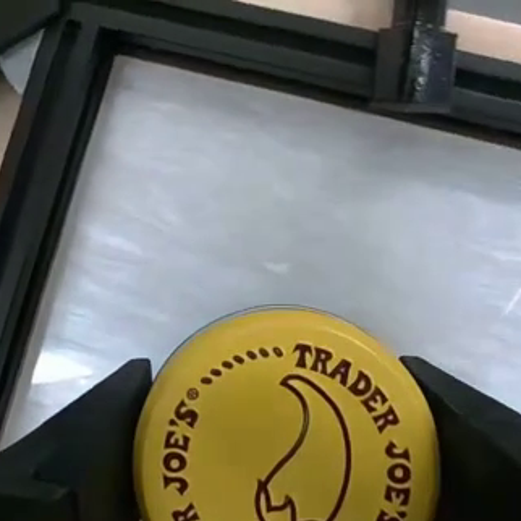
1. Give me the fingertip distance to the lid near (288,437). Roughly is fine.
Looks like 3 cm.
